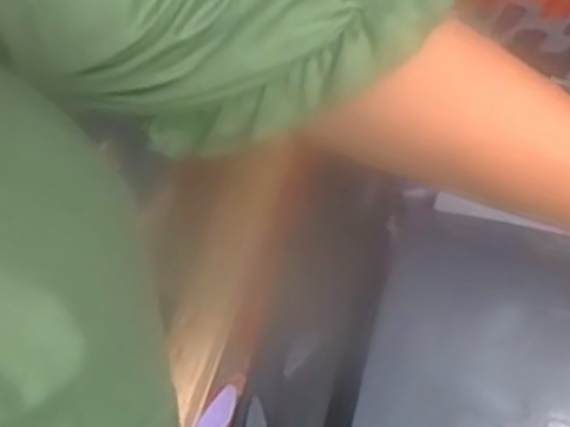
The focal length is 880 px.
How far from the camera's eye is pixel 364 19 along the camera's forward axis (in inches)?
13.07

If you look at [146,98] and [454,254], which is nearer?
[146,98]

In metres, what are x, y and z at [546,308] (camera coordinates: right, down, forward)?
(0.139, 0.050, 0.458)

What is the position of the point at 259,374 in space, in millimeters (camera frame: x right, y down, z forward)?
(-15, 92, 502)

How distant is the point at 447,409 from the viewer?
0.436m

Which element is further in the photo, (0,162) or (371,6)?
(371,6)

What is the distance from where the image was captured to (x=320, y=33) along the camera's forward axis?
331 mm

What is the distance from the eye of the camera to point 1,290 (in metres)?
0.280

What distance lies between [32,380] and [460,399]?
0.763 feet

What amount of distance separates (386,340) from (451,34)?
177 millimetres

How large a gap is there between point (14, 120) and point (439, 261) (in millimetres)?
255

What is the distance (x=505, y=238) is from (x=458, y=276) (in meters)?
0.038

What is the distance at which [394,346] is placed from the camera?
45.4cm

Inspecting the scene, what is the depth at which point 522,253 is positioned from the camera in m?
0.478

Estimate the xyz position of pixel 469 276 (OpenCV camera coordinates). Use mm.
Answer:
(100, 34, 470)

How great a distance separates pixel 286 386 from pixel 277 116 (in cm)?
19.8

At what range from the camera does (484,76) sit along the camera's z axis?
1.148ft

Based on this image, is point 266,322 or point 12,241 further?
point 266,322

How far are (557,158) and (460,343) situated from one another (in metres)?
0.129

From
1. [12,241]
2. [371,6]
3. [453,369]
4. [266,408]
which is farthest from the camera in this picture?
[266,408]

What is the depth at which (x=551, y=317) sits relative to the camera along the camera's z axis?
0.455 m

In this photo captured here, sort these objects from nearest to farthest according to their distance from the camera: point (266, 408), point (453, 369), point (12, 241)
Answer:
point (12, 241) → point (453, 369) → point (266, 408)

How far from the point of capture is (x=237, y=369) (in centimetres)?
50.3
